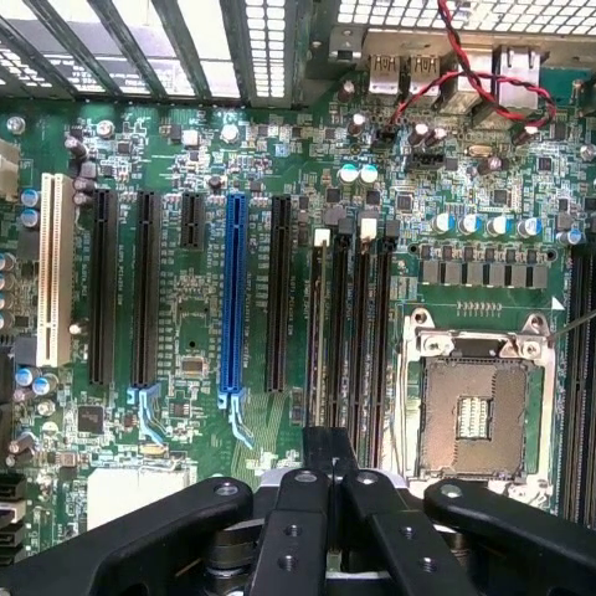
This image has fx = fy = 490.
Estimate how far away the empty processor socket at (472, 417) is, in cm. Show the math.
Real size ≈ 4.7 cm
Edges: (425, 414), (523, 421)
Apparent size = √((523 - 425)² + (421 - 414)²) = 98 px
Depth = focal length · real size / apparent size = 490 · 4.7 / 98 = 23.5 cm
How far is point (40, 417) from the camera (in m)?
0.232
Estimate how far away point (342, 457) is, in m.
0.134
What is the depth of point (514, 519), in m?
0.093
